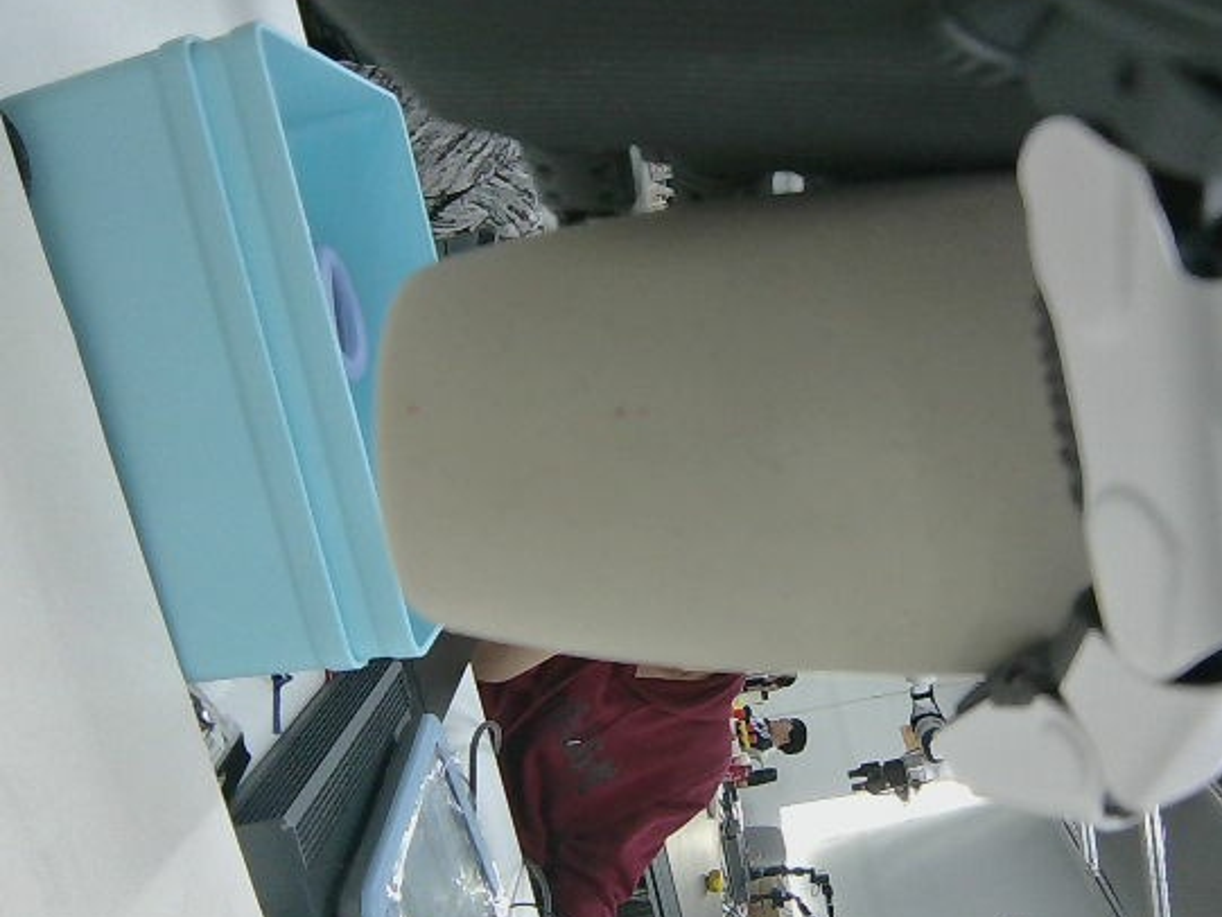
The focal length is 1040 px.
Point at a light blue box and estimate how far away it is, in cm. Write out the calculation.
Pixel: (197, 166)
Endpoints: (180, 42), (369, 657)
Apparent size = √((369 - 180)² + (657 - 42)²) = 643 px
Real size ≈ 31.1 cm
Depth = focal length × real size / apparent size = 1040 × 31.1 / 643 = 50.3 cm
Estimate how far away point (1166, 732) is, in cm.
9.0
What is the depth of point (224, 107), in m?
0.497
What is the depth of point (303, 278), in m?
0.509
